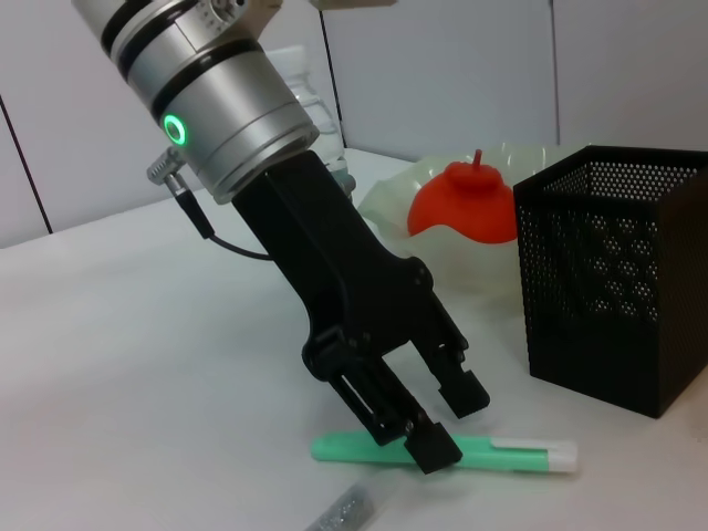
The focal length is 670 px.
- Which is further off, the spot at pixel (77,112) or the orange seen at (465,200)?
- I think the spot at pixel (77,112).
- The spot at pixel (113,440): more than 0.26 m from the lens or not? True or false?
- True
- Determine whether the fruit plate seen at (389,197) or the knife seen at (498,454) is closer to the camera.
- The knife, I think.
- please estimate depth for the spot at pixel (205,413)
- Maybe 0.39 m.
- Let me know the depth of the spot at pixel (96,456).
- 0.37 m.
- Check which of the spot at pixel (303,492) and the spot at pixel (37,156) is farther from the camera.
- That's the spot at pixel (37,156).
- what depth is the spot at pixel (593,27) at
- Approximately 0.55 m.
